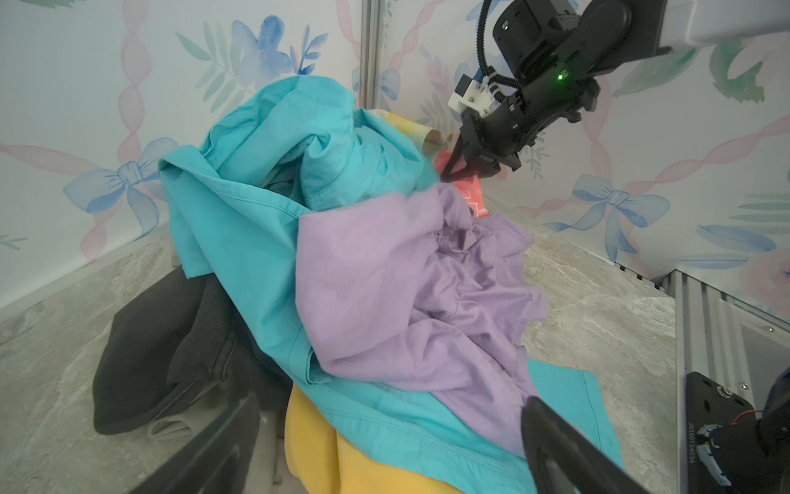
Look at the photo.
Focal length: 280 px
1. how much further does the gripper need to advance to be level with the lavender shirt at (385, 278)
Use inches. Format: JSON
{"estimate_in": 6.3}
